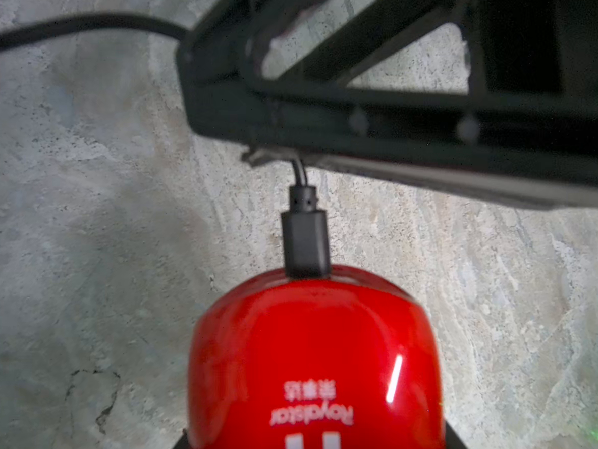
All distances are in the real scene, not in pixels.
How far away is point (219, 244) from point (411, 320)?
12.1 centimetres

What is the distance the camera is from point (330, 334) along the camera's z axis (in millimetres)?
65

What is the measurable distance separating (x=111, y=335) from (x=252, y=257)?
2.72 inches

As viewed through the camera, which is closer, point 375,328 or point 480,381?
point 375,328

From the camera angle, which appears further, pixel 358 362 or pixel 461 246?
pixel 461 246

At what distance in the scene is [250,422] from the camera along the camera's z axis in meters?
0.06

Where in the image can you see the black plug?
(305,242)

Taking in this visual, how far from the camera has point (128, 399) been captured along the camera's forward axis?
15.0 cm

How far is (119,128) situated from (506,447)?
0.875ft

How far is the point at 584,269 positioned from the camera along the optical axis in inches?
9.00

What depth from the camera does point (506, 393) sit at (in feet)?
0.63

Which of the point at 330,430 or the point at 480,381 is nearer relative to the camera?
the point at 330,430

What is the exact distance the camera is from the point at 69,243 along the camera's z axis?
158 millimetres

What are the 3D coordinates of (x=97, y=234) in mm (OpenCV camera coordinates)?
(-91, 4, 161)

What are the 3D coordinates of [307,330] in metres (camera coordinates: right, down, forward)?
(0.002, 0.019, 0.065)

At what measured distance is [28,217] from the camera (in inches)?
6.14

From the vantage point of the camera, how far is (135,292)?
160 mm

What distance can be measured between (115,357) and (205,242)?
61 mm
